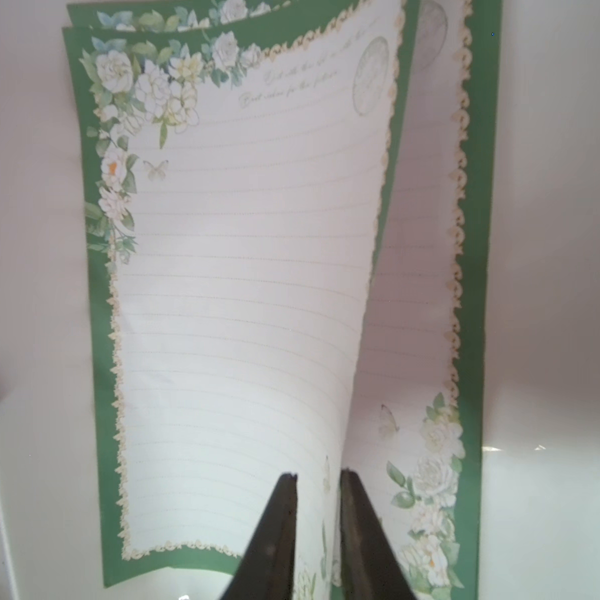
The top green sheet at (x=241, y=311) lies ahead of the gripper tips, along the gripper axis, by 7.4cm.
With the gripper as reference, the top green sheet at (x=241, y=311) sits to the left.
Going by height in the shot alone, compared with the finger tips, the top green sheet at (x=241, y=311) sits higher.
